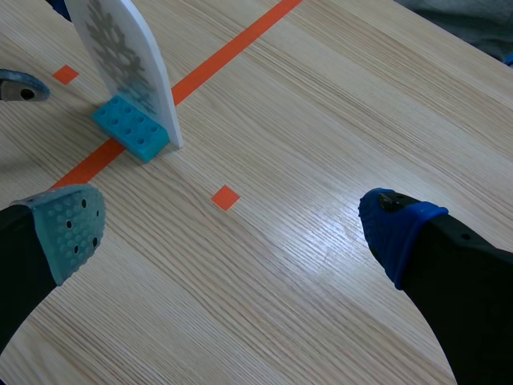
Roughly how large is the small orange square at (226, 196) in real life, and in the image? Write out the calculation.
Real size ≈ 1.9 cm
Edge pixels: (218, 205), (232, 191)
Apparent size = √((232 − 218)² + (205 − 191)²) = 20 px
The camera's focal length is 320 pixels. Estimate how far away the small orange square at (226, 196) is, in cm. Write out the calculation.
Depth = focal length × real size ÷ apparent size = 320 × 1.9 ÷ 20 = 30.4 cm
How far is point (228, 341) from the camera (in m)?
0.249
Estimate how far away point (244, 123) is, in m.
0.333
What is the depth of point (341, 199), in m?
0.313
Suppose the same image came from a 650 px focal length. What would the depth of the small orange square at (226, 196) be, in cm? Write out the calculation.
Depth = focal length × real size ÷ apparent size = 650 × 1.9 ÷ 20 = 61.8 cm
